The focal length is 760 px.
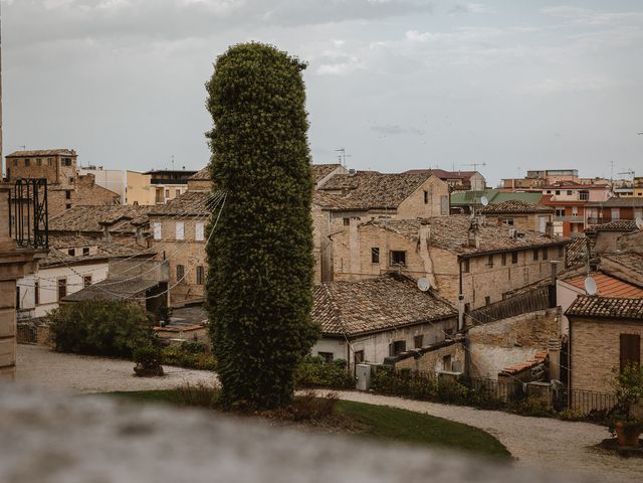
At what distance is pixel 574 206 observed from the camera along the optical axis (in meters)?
76.9

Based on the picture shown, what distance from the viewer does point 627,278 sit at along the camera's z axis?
104 ft

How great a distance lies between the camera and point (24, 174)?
69875 mm

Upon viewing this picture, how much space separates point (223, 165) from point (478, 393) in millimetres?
10920

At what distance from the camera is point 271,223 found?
17.6m

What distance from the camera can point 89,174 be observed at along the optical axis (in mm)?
72500

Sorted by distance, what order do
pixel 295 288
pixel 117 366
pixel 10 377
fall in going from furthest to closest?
pixel 117 366
pixel 295 288
pixel 10 377

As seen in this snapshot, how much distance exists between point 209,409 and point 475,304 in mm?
20893

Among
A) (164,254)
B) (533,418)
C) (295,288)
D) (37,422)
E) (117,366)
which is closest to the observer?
(37,422)

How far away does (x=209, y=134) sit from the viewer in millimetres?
18469

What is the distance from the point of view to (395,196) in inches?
1962

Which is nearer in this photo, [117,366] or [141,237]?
[117,366]

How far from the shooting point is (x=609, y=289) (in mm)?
29797

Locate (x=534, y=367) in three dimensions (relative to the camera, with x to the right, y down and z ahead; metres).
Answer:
(7.13, 4.21, 25.53)

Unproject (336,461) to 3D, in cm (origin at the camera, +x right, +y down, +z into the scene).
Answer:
(4, 58, 201)

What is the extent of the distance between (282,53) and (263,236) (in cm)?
444

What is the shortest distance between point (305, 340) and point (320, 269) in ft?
82.6

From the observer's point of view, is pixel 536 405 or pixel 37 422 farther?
pixel 536 405

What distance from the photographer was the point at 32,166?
2795 inches

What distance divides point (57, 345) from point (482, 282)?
1951 cm

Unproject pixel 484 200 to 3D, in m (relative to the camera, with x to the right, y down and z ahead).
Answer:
(9.43, -2.35, 44.19)

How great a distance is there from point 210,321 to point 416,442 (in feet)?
19.0
